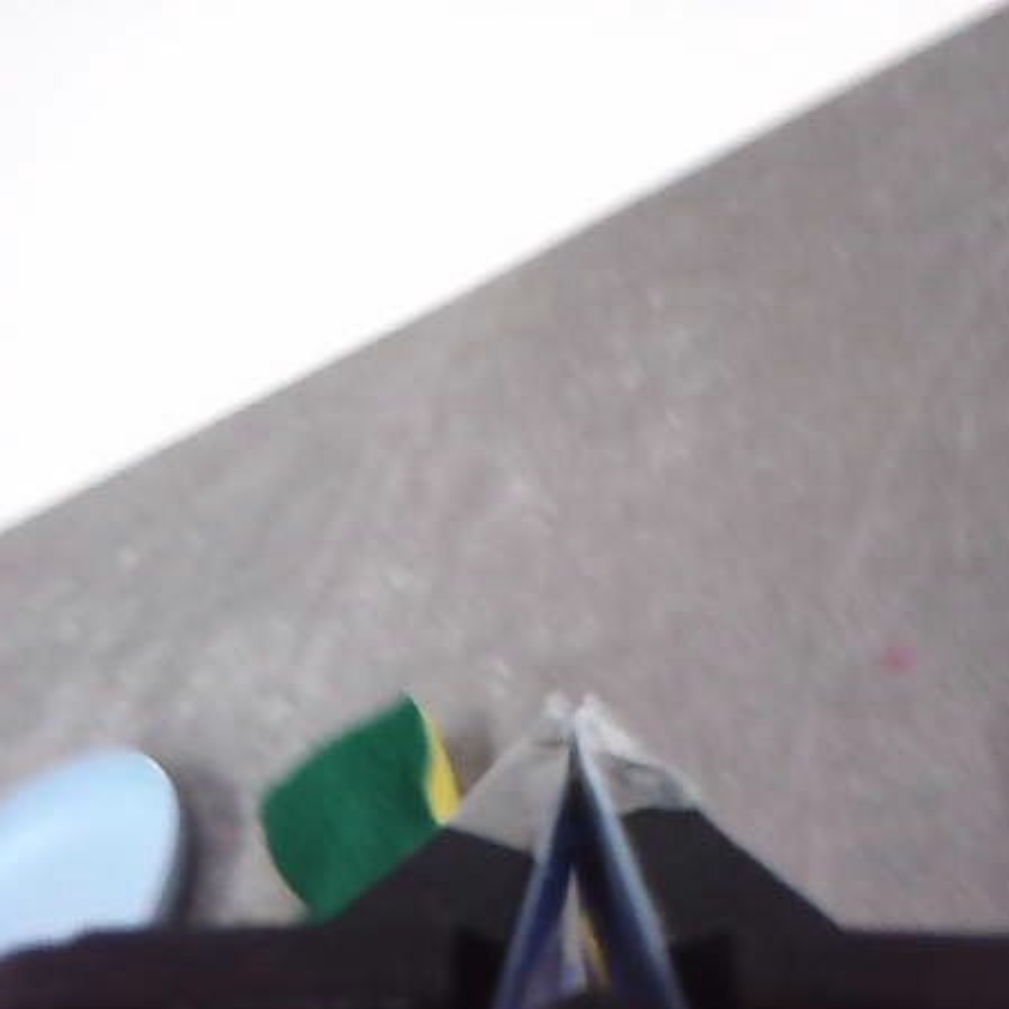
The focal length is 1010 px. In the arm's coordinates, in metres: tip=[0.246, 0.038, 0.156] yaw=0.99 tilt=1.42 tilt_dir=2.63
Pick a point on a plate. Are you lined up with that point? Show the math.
Plate: at (19, 879)
Going straight down, the gripper lands: below the image
Error right in the image ~ -0.345 m
Error up in the image ~ 0.215 m
Image right, in the arm's axes = (cos(yaw), sin(yaw)) = (cos(0.99), sin(0.99)) = (0.549, 0.836)
Image up, in the arm's axes = (-sin(yaw), cos(yaw)) = (-0.836, 0.549)
Move = error right * image right + error up * image up = -0.345 * (0.549, 0.836) + 0.215 * (-0.836, 0.549) = (-0.369, -0.170) m
Target = tip + move = (0.246, 0.038) + (-0.369, -0.170) = (-0.123, -0.132) m
Length of the move = sqrt((-0.369)**2 + (-0.170)**2) = 0.406 m
Lined up (within 0.02 m)? 0.406 >= 0.02, so no
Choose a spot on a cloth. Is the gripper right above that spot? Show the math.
Cloth: at (360, 832)
Going straight down, the gripper lands: below the image
Error right in the image ~ -0.129 m
Error up in the image ~ 0.127 m
Image right, in the arm's axes = (cos(yaw), sin(yaw)) = (cos(0.99), sin(0.99)) = (0.549, 0.836)
Image up, in the arm's axes = (-sin(yaw), cos(yaw)) = (-0.836, 0.549)
Move = error right * image right + error up * image up = -0.129 * (0.549, 0.836) + 0.127 * (-0.836, 0.549) = (-0.177, -0.038) m
Target = tip + move = (0.246, 0.038) + (-0.177, -0.038) = (0.069, 0.000) m
Length of the move = sqrt((-0.177)**2 + (-0.038)**2) = 0.181 m
Lined up (within 0.02 m)? 0.181 >= 0.02, so no
